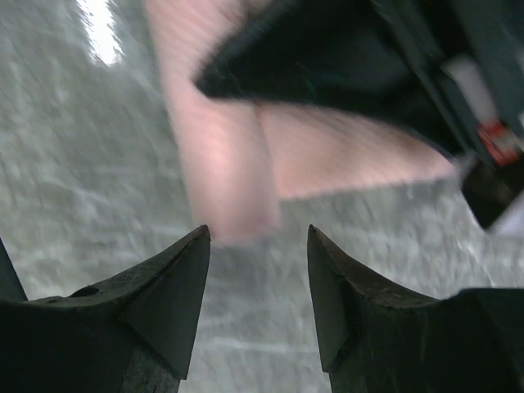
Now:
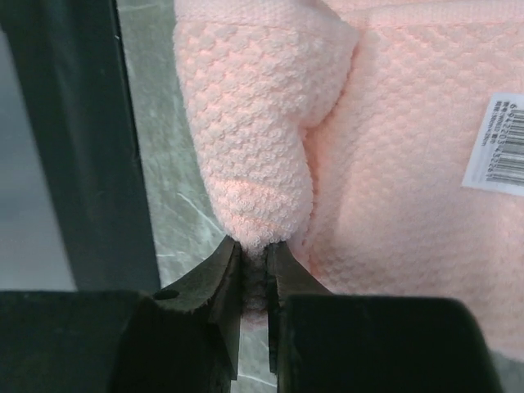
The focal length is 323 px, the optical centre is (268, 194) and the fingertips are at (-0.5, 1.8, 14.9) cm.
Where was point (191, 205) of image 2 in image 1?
[60, 185]
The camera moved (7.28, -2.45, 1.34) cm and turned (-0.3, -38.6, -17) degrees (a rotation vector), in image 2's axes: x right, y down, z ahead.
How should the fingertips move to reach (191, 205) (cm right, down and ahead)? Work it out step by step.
In image 1: (60, 185)
Lens distortion: small
Without the rotation = (60, 185) rotated by (0.3, 38.6, 17) degrees = (308, 163)
Shift in x = 308 − 191 = 117 px
Pixels from centre = 308 − 268 = 40 px
Depth = (focal length × move right − pixels from centre × move ahead) ÷ shift = (323 × 7.28 − 40 × 1.34) ÷ 117 = (2351.44 − 53.6) ÷ 117 = 2297.84 ÷ 117 = 19.6 cm
Right of the camera = (x − centre x) × depth ÷ focal length = (191 − 268) × 19.6 ÷ 323 = -4.7 cm
Down from the camera = (y − centre y) × depth ÷ focal length = (205 − 194) × 19.6 ÷ 323 = 0.7 cm
From the fingertips = (right, down, depth) − fingertips = (-4.7, 0.7, 19.6) − (-0.5, 1.8, 14.9) = (-4.2, -1.1, 4.7) cm
Between the fingers? no
